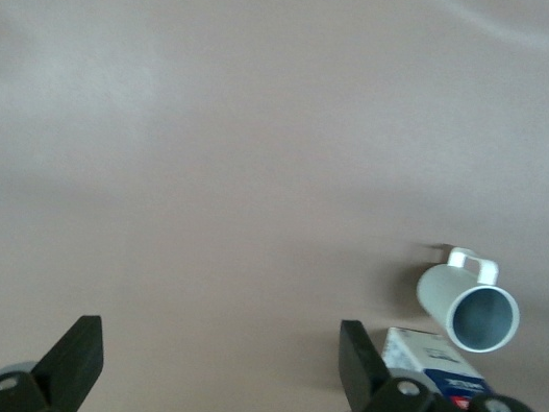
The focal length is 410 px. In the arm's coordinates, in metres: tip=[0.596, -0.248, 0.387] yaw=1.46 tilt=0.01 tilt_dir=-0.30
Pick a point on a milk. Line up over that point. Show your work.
Milk: at (437, 362)
Going straight down, the gripper lands at: (240, 206)
Error right in the picture ~ 0.239 m
Error up in the picture ~ -0.187 m
Picture right, in the arm's axes = (cos(yaw), sin(yaw)) = (cos(1.46), sin(1.46)) = (0.111, 0.994)
Picture up, in the arm's axes = (-sin(yaw), cos(yaw)) = (-0.994, 0.111)
Move = error right * picture right + error up * picture up = 0.239 * (0.111, 0.994) + (-0.187) * (-0.994, 0.111) = (0.212, 0.217) m
New position = tip + move = (0.596, -0.248) + (0.212, 0.217) = (0.808, -0.031) m
Distance to move = sqrt(0.212**2 + 0.217**2) = 0.303 m
Lined up before the move (within 0.02 m)? 0.303 >= 0.02, so no
